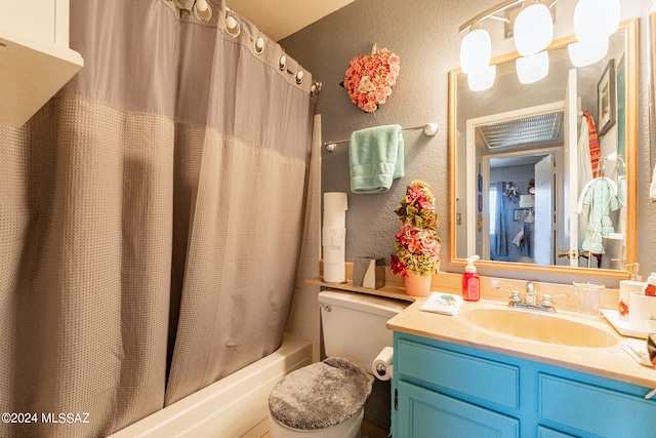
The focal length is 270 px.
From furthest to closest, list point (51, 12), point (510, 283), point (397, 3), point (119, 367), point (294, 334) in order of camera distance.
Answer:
point (294, 334), point (397, 3), point (510, 283), point (119, 367), point (51, 12)

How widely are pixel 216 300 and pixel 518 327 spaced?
1197 millimetres

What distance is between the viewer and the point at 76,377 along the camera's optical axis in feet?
2.75

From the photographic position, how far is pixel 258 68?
1.36 metres

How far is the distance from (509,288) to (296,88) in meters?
1.48

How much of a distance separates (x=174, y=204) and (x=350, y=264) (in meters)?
0.92

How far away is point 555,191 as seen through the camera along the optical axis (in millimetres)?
1076

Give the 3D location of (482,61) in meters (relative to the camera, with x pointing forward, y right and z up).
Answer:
(1.13, 0.63, 0.65)

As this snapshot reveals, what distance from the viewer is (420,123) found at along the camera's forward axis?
136cm

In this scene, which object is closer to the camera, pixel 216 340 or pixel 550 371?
pixel 550 371

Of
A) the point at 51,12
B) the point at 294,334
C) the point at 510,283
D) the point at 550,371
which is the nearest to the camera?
the point at 51,12

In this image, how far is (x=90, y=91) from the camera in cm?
83

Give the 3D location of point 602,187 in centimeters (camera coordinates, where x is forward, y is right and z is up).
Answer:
(100, 100, 12)

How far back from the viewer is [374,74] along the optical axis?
1.43m

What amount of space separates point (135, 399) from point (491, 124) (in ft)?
5.81

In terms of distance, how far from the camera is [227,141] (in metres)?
1.22

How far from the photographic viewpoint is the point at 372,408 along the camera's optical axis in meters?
1.44

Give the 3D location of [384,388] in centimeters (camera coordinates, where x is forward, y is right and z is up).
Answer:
(139, 29, -86)

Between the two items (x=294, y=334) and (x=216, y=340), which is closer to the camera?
(x=216, y=340)

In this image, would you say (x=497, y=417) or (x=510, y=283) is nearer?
(x=497, y=417)

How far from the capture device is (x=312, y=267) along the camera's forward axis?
171cm

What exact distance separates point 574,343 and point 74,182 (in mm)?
1652

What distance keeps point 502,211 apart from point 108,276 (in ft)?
4.94
